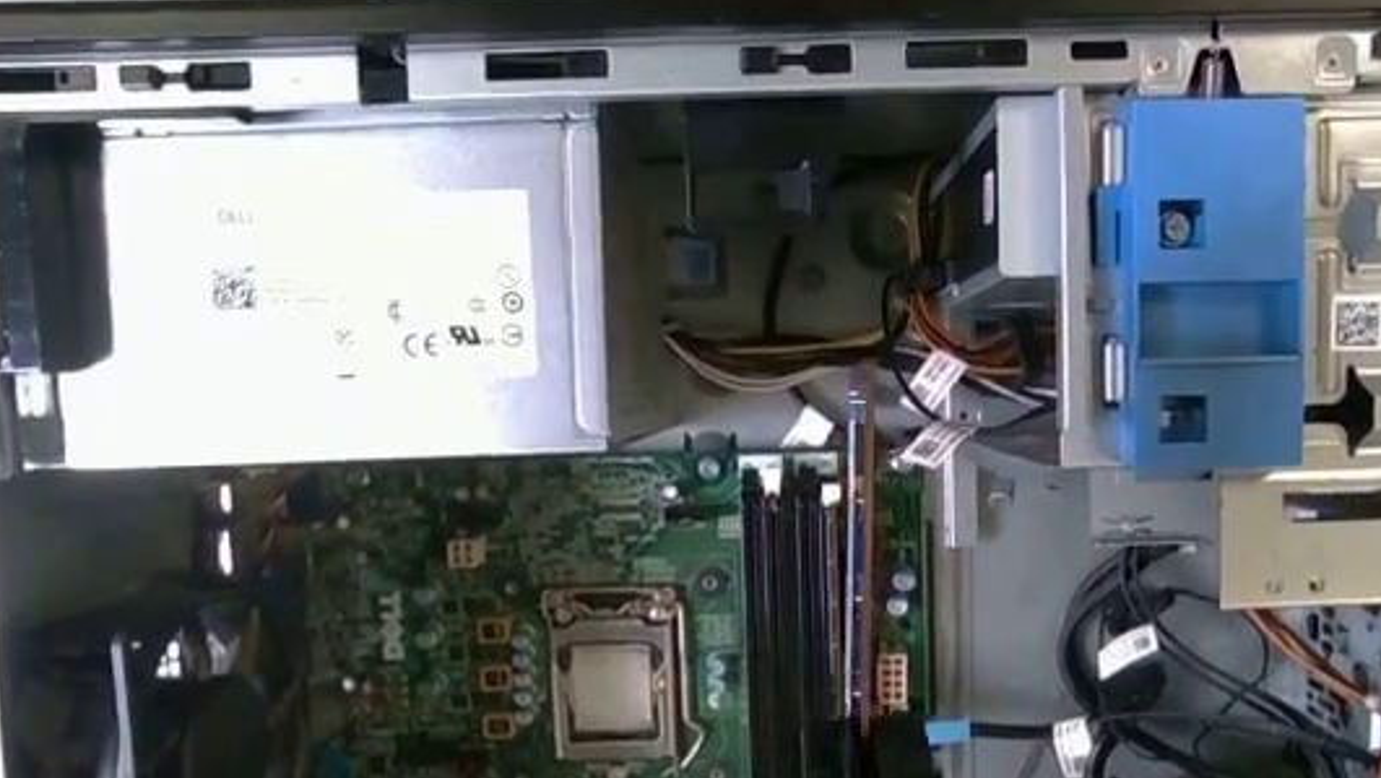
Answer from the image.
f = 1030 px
Edge to edge, the processor socket spans 52 mm.
The span of the blue drive bracket along its longest direction is 82 mm.
Measured across, the blue drive bracket comes to 44 mm.
